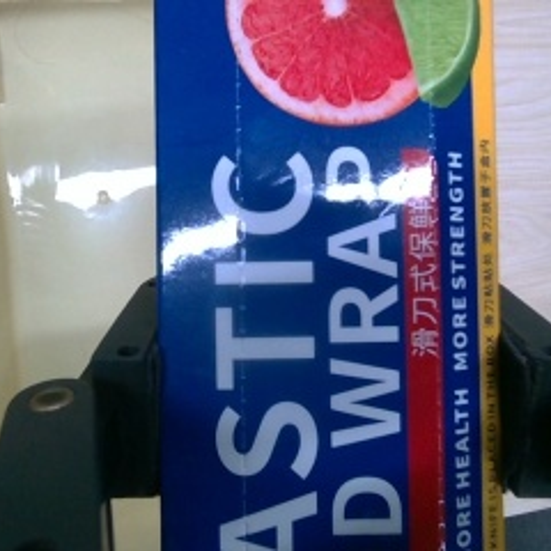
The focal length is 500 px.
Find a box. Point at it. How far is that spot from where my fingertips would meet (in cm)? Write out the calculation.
Where the fingertips would meet: at (309, 308), depth ~ 11.4 cm
Box: at (329, 315), depth ~ 7.8 cm
Forward = object depth - fingertip depth = 7.8 - 11.4 = -3.6 cm
Right of the fingertips ~ 0.0 cm
Down from the fingertips ~ -0.1 cm
Total distance = sqrt(forward**2 + right**2 + down**2) = sqrt((-3.6)**2 + 0.0**2 + (-0.1)**2) = 3.6 cm
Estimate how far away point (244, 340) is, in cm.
7.7
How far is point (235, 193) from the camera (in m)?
0.08
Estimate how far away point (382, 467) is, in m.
0.08
